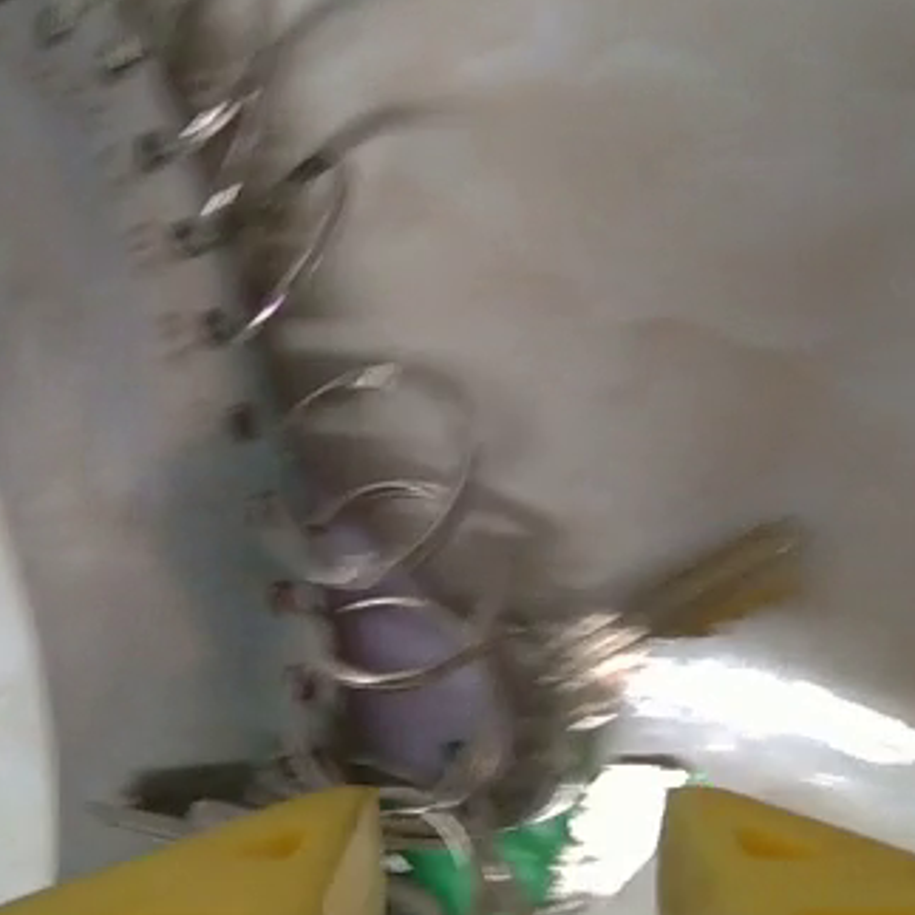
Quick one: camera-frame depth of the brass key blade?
~111 mm
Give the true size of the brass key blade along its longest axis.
~20 mm
